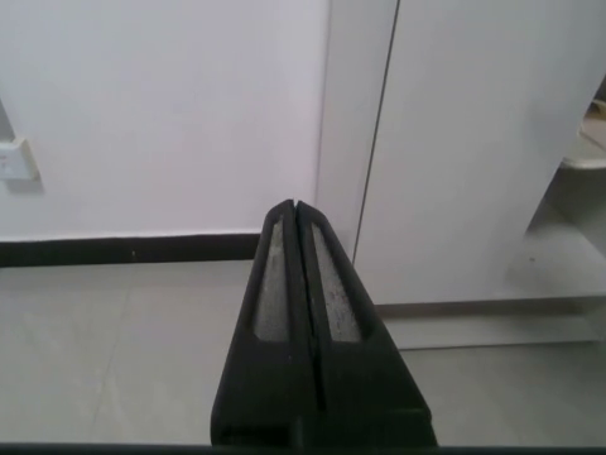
Compared with point column 400, row 145, point column 267, row 76 is farther from the lens by 177 mm.
The distance between the lens and the floor located at column 111, row 341 is 663 mm.
The distance between the camera and point column 159, row 239 comes out to 757 mm.
Between point column 379, row 171 and point column 462, row 364, the object deeper in the scene is point column 462, row 364.
Point column 205, row 89 appears at a camera distance of 625 mm.
Point column 136, row 271 lies at roughly 766 mm from the camera.
